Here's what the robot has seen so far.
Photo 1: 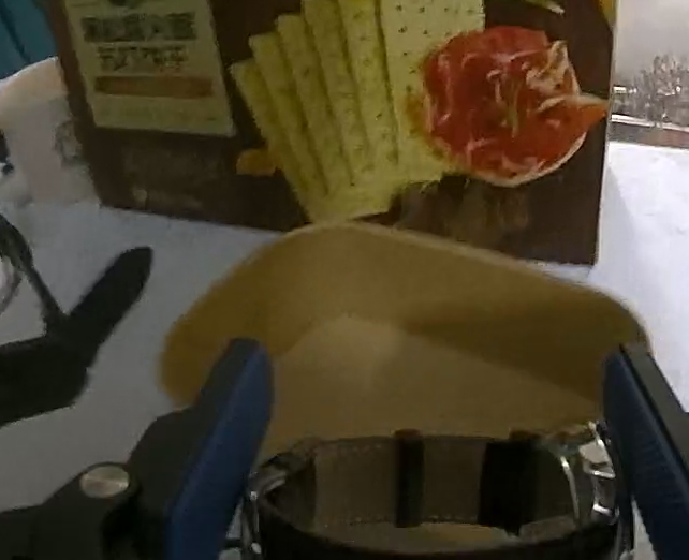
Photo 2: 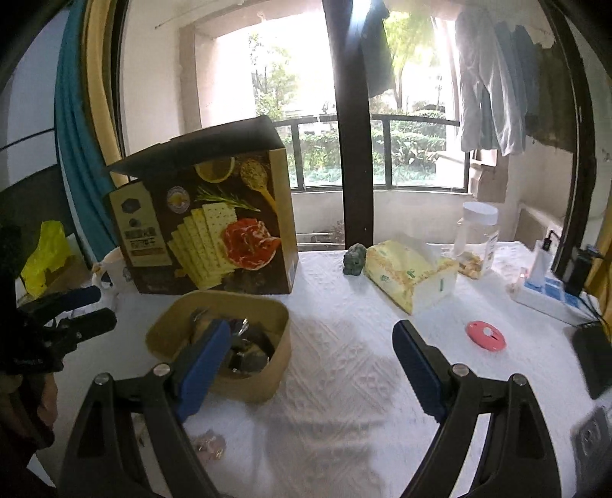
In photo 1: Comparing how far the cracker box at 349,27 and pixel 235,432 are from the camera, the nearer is pixel 235,432.
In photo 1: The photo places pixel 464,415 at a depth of 260 millimetres.
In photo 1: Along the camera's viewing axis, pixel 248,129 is 345 millimetres out.
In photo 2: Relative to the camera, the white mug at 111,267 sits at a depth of 353 millimetres.
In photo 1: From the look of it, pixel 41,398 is 143 millimetres from the camera.
